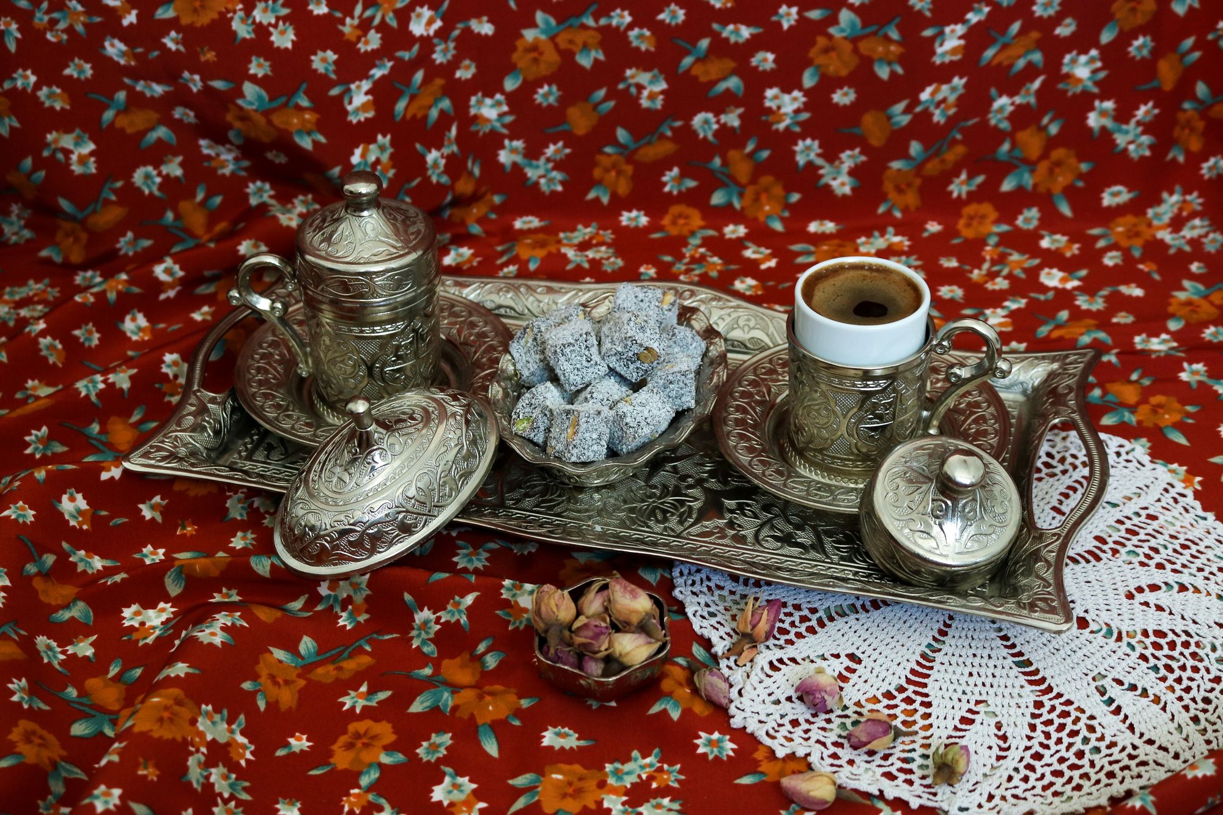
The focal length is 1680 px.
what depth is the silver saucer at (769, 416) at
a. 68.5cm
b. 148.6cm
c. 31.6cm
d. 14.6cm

a

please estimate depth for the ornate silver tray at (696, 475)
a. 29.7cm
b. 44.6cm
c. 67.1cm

c

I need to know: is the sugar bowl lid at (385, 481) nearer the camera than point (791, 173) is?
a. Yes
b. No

a

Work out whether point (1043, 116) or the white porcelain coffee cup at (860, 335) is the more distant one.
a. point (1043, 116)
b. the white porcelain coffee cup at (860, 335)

a

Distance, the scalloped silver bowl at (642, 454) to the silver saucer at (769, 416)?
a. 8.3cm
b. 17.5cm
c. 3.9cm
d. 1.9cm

a

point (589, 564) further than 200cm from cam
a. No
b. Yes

a

